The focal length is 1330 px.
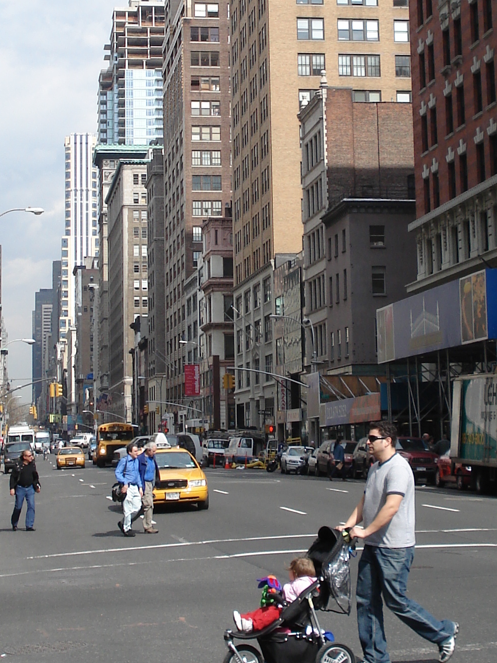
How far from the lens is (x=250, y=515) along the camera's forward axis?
1223 inches

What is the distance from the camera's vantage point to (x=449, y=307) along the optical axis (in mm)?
48950

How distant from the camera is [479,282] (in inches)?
1756

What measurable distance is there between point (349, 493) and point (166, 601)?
23.9m

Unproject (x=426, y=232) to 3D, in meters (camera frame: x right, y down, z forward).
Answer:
(9.13, -5.05, 67.72)

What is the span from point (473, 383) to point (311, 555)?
1153 inches

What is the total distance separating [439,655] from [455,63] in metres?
54.1

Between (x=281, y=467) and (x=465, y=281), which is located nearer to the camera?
(x=465, y=281)

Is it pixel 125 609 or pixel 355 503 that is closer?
pixel 125 609

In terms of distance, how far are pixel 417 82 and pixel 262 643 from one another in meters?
61.3

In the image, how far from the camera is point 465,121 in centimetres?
6126

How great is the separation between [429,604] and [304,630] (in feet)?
14.2

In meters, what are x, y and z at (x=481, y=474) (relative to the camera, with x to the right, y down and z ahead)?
(7.01, 4.26, 40.27)

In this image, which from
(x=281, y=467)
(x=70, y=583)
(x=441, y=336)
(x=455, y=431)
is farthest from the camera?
(x=281, y=467)

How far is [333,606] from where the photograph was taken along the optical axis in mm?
14912

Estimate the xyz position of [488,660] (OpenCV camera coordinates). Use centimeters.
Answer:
(196, 266, 1111)

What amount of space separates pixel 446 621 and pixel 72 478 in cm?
5898

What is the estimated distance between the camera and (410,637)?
41.3 ft

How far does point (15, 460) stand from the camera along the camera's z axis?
33.4m

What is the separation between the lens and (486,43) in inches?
2287

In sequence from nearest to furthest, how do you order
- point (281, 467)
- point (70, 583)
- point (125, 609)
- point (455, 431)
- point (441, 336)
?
point (125, 609), point (70, 583), point (455, 431), point (441, 336), point (281, 467)

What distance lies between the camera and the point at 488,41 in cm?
5786
